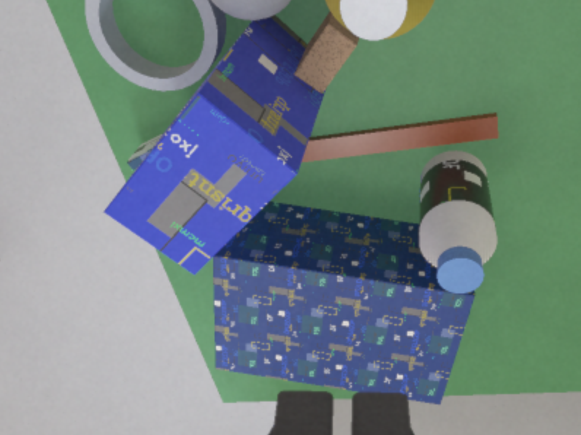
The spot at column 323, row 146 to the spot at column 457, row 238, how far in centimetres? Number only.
14.3
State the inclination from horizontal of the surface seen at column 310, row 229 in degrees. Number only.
90
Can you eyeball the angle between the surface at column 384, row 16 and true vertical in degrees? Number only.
90
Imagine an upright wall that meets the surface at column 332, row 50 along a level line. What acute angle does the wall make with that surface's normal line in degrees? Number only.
0
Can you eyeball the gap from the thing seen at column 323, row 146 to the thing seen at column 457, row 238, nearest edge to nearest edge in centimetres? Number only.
1.0
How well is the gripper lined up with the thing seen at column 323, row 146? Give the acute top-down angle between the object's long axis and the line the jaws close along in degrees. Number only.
12
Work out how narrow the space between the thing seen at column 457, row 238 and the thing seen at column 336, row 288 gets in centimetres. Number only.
2.0
